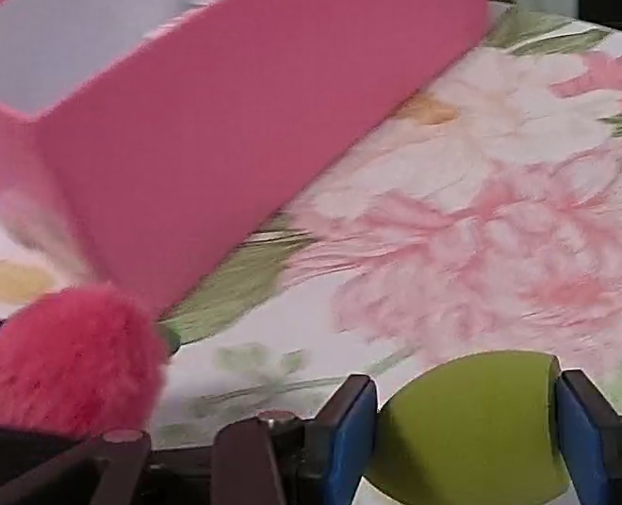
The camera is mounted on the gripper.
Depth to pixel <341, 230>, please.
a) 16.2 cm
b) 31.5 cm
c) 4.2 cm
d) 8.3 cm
b)
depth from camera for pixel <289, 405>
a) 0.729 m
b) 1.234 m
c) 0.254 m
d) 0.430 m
c)
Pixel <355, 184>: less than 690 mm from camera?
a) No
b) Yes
b)
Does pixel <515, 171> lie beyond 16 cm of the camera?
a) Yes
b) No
a)
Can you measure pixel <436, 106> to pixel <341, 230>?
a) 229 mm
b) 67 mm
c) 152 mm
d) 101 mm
d)
